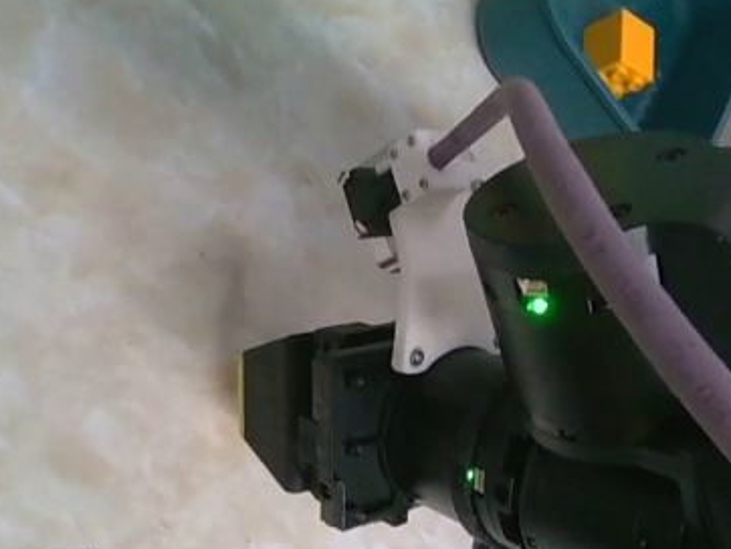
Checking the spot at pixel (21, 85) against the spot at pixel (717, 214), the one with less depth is the spot at pixel (717, 214).
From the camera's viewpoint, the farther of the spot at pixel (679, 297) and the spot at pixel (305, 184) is the spot at pixel (305, 184).
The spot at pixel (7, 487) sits 0.28m from the camera.
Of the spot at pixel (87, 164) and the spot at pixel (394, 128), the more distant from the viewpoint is the spot at pixel (394, 128).
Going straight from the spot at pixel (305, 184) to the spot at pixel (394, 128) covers 0.07m.
